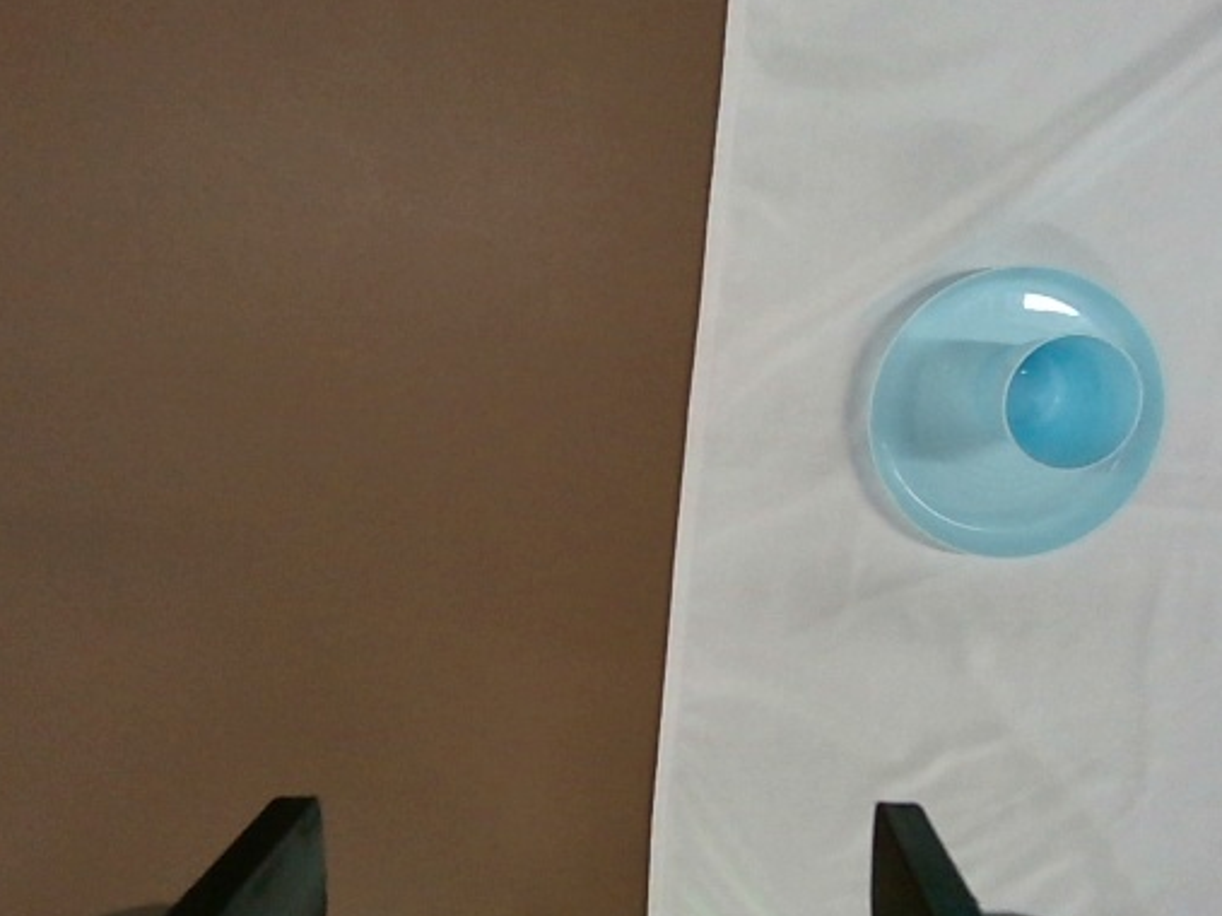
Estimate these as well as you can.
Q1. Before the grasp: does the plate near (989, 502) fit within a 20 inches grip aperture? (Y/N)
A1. Y

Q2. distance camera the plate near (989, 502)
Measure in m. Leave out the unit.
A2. 0.605

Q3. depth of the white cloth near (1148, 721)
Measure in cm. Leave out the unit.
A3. 64.0

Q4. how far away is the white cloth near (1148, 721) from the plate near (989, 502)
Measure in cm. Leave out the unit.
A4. 19.8

